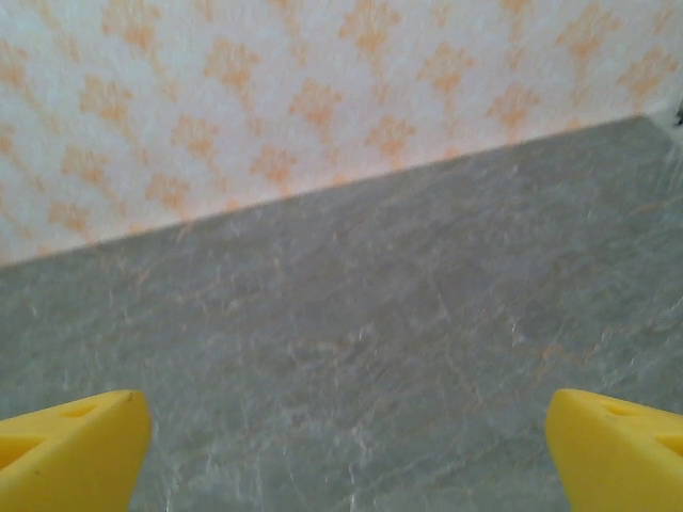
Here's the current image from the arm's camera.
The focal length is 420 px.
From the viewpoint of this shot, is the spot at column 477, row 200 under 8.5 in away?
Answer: No.
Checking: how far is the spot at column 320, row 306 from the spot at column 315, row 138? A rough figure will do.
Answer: That's roughly 8 in.
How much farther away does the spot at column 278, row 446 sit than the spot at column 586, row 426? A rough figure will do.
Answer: 9 in behind.
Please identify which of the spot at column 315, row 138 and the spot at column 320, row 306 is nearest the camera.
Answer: The spot at column 320, row 306, I think.
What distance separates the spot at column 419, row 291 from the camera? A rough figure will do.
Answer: I'd say 15 in.
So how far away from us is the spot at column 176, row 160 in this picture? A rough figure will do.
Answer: Depth: 19 in.
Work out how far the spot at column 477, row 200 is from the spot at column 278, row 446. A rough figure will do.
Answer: Somewhere around 12 in.
